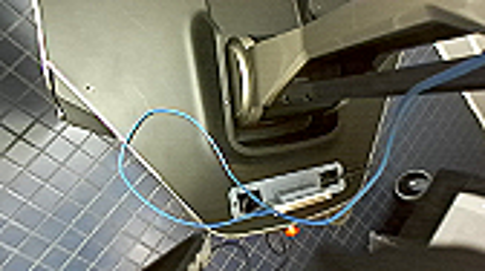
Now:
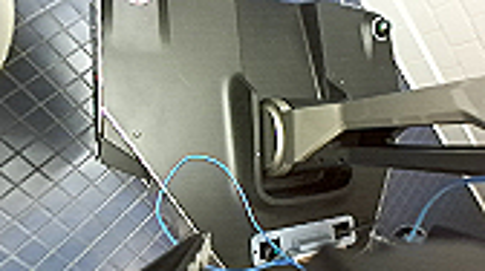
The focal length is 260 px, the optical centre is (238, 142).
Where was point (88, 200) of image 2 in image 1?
[76, 164]
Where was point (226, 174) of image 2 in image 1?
[196, 127]
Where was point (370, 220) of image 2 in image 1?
[361, 167]
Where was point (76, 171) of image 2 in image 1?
[59, 136]
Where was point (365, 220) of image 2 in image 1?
[354, 168]
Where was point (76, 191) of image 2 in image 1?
[62, 156]
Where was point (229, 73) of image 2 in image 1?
[190, 11]
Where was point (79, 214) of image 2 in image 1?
[70, 179]
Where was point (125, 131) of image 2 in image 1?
[75, 85]
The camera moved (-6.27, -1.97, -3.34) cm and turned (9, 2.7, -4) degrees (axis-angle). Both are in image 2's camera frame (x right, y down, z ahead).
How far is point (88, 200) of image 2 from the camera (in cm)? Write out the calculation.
In image 1: (76, 164)
Lens distortion: small
Corrected for the turn = (76, 164) rotated by (-9, -2.7, 4) degrees = (52, 195)
Disparity in x = 52 − 88 = -36 px
Pixels from centre = 52 − 238 = -186 px
Depth = (focal length × move right − pixels from centre × move ahead) ÷ disparity = (260 × (-6.27) − (-186) × (-3.34)) ÷ (-36) = (-1630.2 − 621.24) ÷ (-36) = -2251.44 ÷ (-36) = 62.5 cm
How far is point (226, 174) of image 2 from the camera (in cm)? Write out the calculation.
In image 1: (196, 127)
Lens distortion: small
Corrected for the turn = (196, 127) rotated by (-9, -2.7, 4) degrees = (183, 165)
Disparity in x = 183 − 226 = -43 px
Pixels from centre = 183 − 238 = -55 px
Depth = (focal length × move right − pixels from centre × move ahead) ÷ disparity = (260 × (-6.27) − (-55) × (-3.34)) ÷ (-43) = (-1630.2 − 183.7) ÷ (-43) = -1813.9 ÷ (-43) = 42.2 cm
